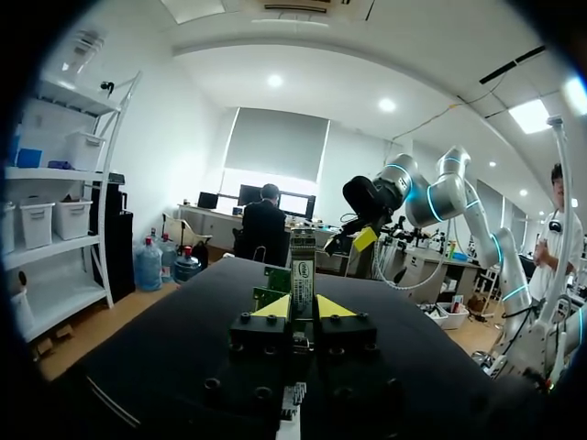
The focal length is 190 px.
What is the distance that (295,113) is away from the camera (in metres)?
2.940

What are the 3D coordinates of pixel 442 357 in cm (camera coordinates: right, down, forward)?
(29.6, 28.1, 25.1)

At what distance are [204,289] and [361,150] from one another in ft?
10.500

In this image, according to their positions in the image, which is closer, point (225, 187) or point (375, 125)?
point (375, 125)

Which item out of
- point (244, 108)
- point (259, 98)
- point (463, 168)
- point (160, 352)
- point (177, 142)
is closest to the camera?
point (160, 352)

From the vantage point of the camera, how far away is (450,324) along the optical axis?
4.681 feet

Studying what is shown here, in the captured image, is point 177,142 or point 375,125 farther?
point 375,125

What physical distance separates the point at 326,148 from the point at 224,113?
6.683ft

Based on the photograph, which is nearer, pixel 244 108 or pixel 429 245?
pixel 429 245

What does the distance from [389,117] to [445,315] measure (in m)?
2.708

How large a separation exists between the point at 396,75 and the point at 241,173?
2.719 m

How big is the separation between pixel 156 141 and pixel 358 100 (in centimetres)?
260.9

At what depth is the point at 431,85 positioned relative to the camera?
51.12 inches

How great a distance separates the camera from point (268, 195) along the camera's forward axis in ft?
6.229

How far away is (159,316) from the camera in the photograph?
0.832ft

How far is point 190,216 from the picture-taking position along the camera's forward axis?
2.802 meters

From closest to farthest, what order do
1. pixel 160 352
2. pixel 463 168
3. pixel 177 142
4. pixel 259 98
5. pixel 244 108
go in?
pixel 160 352 < pixel 463 168 < pixel 177 142 < pixel 259 98 < pixel 244 108

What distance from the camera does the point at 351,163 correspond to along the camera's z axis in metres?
3.024

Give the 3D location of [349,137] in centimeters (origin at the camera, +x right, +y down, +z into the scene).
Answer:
(80.7, -147.0, 299.2)

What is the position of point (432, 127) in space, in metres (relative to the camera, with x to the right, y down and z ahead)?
(1.933, -1.435, 2.128)

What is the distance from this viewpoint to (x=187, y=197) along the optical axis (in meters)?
2.626

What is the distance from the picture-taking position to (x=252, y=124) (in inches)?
117.40

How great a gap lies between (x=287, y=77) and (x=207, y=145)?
179.9 centimetres
